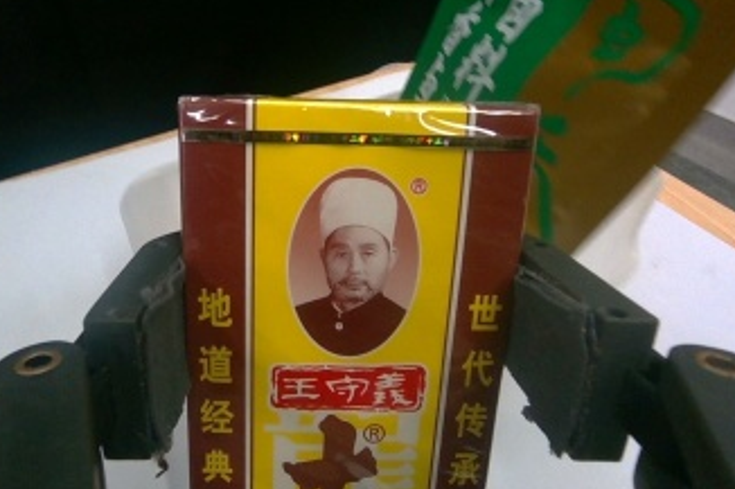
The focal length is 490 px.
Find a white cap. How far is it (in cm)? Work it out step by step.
Pixel: (357, 201)
Endpoints: (320, 208), (395, 211)
Apparent span = √((395 − 320)² + (211 − 208)²) = 75 px
Actual span ≈ 1.3 cm
Distance = focal length × actual span / apparent span = 490 × 1.3 / 75 = 8.5 cm
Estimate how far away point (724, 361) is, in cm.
6.3
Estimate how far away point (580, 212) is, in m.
0.140
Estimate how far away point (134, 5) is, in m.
1.062
